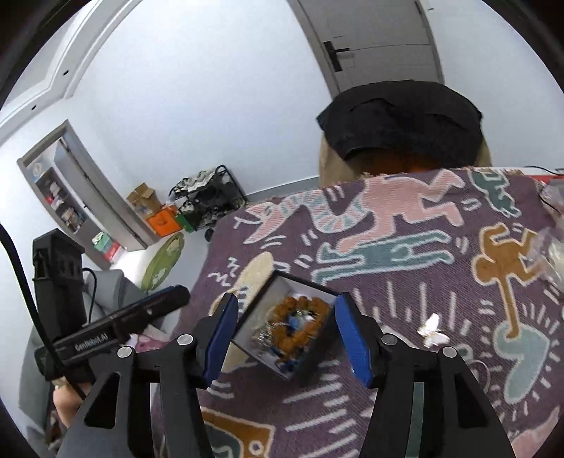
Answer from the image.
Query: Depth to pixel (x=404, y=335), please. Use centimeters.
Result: about 22.0 cm
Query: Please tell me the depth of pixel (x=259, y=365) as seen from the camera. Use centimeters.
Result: about 26.7 cm
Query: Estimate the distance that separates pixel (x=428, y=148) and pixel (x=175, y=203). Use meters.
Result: about 2.133 m
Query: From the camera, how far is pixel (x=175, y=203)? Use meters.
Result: about 1.960 m
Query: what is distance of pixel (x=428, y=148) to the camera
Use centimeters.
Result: about 42.6 cm
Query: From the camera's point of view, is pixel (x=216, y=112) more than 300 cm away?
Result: no
